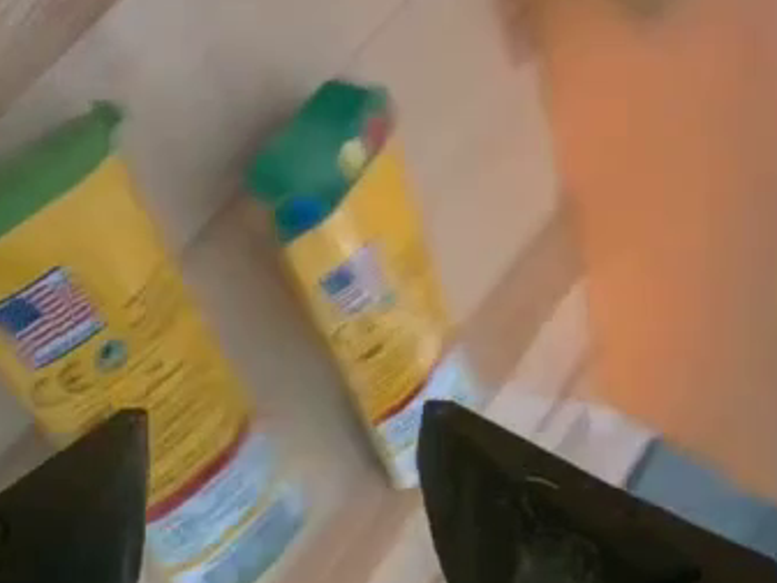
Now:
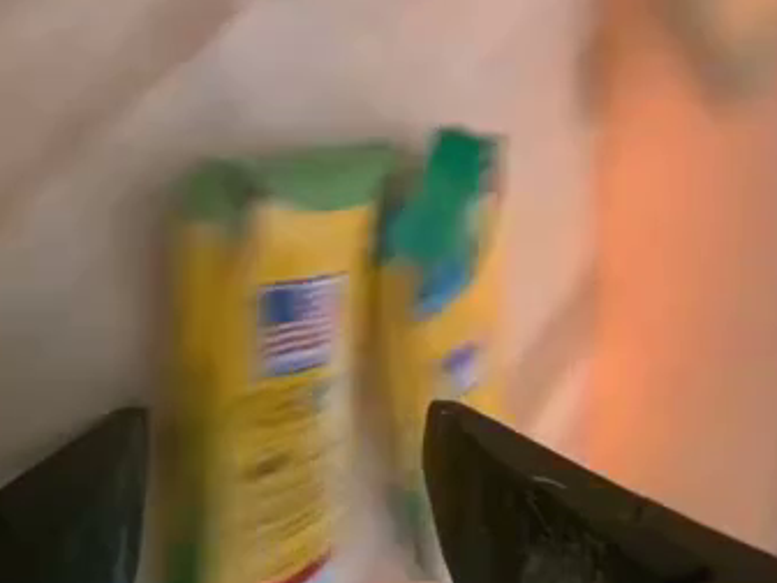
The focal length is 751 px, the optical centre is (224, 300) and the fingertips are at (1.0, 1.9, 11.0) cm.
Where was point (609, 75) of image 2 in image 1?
[535, 10]
